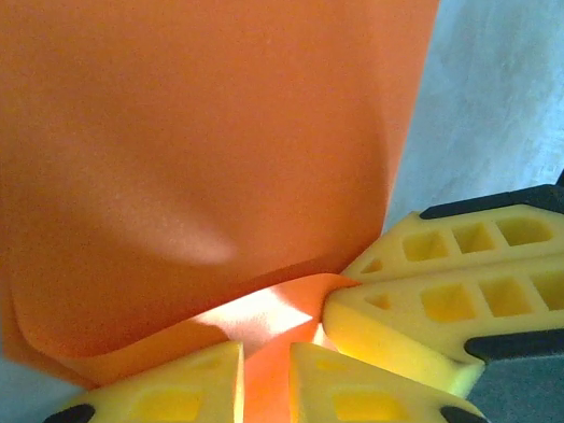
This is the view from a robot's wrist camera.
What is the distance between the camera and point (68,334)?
Somewhere near 63 mm.
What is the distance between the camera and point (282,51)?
Somewhere near 81 mm.
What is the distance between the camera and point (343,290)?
Somewhere near 110 mm.
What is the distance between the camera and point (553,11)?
Somewhere near 203 mm.
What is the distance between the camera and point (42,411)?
Somewhere near 63 mm.
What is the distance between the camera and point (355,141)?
Somewhere near 107 mm.
